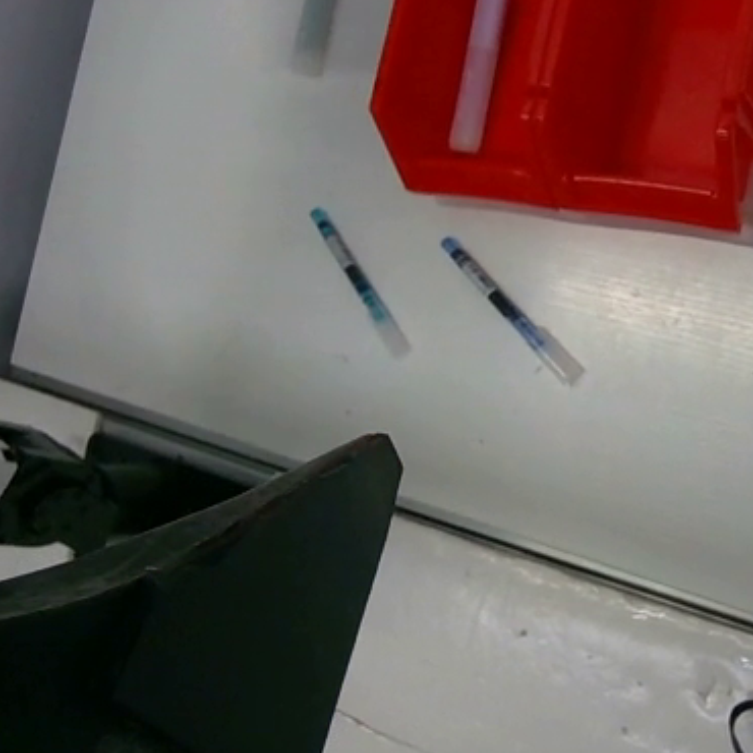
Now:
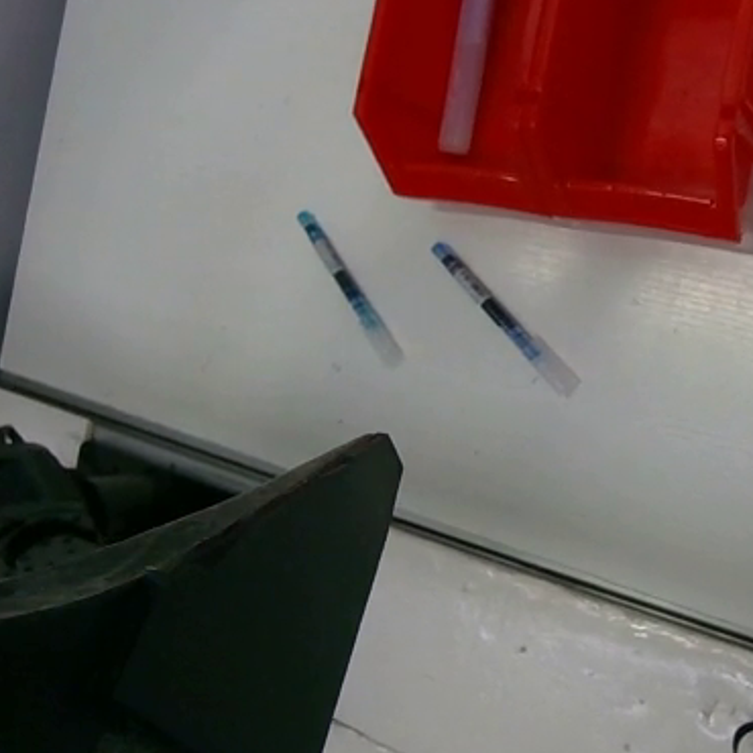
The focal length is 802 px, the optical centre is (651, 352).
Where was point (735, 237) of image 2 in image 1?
[735, 228]
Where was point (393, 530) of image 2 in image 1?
[396, 520]
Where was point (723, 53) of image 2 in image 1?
[724, 56]
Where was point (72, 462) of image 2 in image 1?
[80, 453]
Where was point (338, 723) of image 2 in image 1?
[338, 714]
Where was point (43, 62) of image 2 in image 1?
[66, 68]
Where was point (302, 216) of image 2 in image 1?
[314, 213]
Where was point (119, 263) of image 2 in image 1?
[133, 260]
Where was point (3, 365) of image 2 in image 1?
[14, 360]
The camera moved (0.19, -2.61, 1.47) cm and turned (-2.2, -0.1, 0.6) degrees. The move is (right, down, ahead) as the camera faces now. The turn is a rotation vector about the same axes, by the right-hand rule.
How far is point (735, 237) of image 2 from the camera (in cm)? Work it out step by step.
Match in image 1: (735, 228)
Lens distortion: small
With the camera's turn undone = (735, 228) rotated by (2.2, 0.1, -0.6) degrees = (736, 195)
Parallax in y = 195 - 237 = -42 px
Pixels from centre = 195 - 352 = -157 px
Depth = (focal length × move down - pixels from centre × move ahead) / parallax = (802 × (-2.61) - (-157) × 1.47) / (-42) = (-2093.22 - (-230.79)) / (-42) = -1862.43 / (-42) = 44.3 cm
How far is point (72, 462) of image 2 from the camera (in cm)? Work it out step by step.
Match in image 1: (80, 453)
Lens distortion: too large to triangulate
Estimated depth ≈ 66.7 cm
